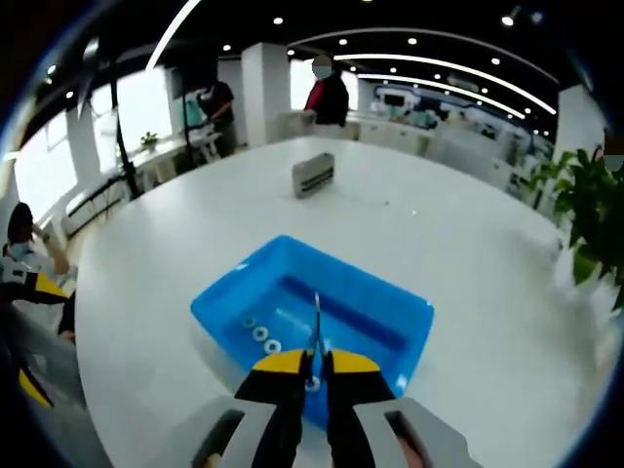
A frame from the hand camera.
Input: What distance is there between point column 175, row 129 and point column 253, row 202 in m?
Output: 4.219 metres.
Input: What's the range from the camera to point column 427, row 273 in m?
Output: 0.246 metres.
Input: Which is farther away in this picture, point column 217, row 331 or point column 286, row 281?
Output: Point column 286, row 281.
